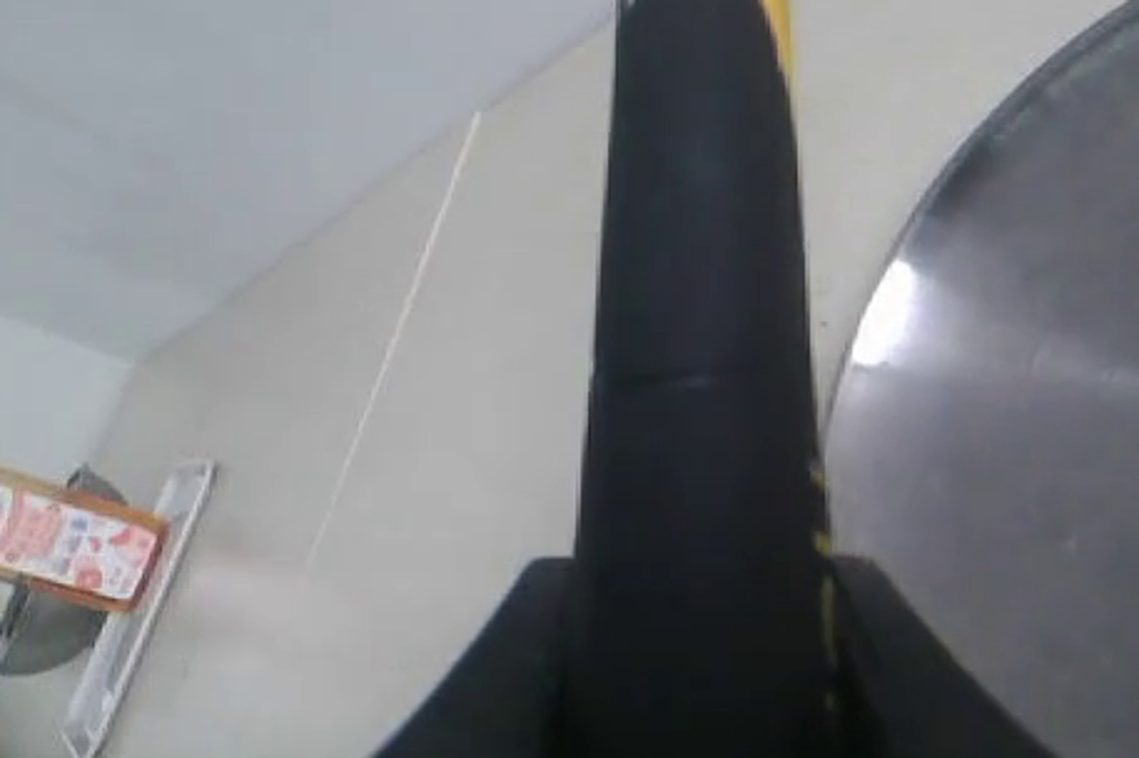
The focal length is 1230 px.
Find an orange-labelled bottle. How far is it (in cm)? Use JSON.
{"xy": [18, 529], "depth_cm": 110.2}
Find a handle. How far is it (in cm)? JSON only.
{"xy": [691, 253], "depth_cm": 10.3}
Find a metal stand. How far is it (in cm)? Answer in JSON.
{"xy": [130, 614], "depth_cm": 113.7}
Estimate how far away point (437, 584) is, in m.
0.562
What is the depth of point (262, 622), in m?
0.776
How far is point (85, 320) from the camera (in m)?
1.816
